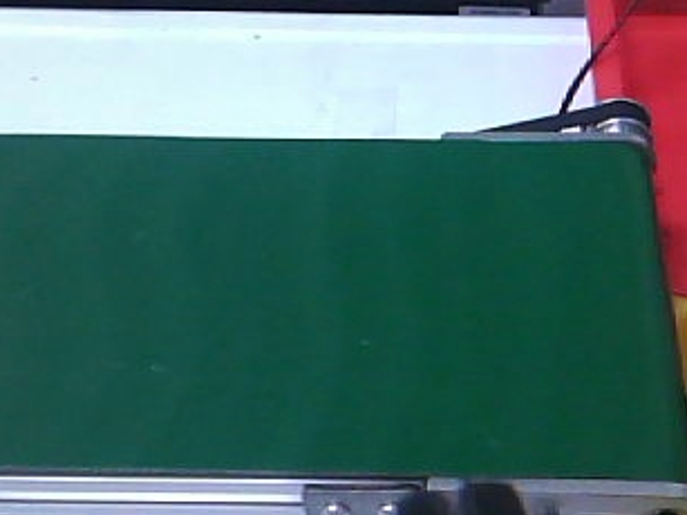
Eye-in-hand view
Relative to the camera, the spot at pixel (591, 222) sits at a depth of 373 millimetres.
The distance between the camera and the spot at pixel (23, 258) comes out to 381 millimetres.
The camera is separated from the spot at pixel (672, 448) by 305 millimetres.
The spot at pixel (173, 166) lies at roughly 408 millimetres from the camera.
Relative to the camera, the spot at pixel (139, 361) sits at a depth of 345 millimetres.
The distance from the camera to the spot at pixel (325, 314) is 353 millimetres.
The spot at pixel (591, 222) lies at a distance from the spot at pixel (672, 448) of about 95 millimetres.
